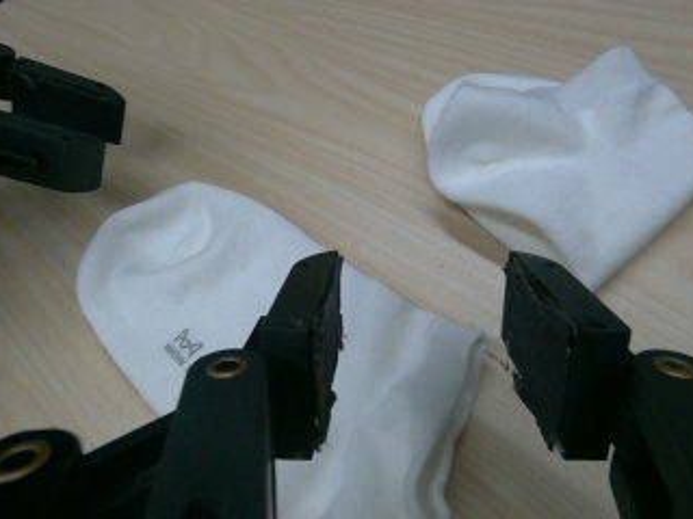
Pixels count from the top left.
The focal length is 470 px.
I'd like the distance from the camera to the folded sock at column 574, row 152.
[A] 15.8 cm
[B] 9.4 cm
[A] 15.8 cm
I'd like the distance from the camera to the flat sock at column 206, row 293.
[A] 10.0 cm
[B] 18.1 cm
[B] 18.1 cm
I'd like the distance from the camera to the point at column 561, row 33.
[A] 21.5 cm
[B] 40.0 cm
[A] 21.5 cm
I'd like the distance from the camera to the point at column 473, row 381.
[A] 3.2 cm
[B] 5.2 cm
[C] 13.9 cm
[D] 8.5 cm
[C] 13.9 cm
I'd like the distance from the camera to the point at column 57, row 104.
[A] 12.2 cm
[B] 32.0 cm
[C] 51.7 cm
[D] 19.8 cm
[D] 19.8 cm
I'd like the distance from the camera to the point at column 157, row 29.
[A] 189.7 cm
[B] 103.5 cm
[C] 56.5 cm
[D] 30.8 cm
[D] 30.8 cm
